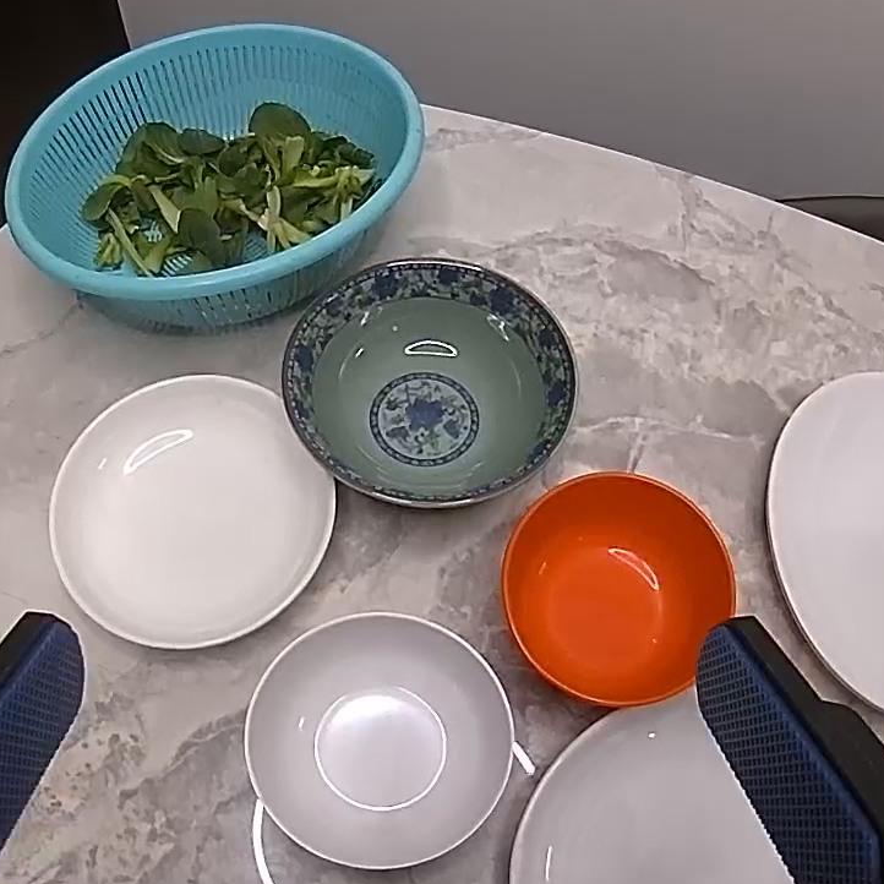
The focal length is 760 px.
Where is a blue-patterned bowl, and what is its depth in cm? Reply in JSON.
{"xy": [431, 381], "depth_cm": 43.0}
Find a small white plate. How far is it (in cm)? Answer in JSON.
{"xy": [192, 509], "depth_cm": 40.5}
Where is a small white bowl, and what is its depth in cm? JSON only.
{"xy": [378, 740], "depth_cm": 34.2}
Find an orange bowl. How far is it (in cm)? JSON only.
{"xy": [617, 587], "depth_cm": 36.7}
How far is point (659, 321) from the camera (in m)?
0.464
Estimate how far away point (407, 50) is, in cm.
97.4
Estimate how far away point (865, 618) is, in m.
0.362
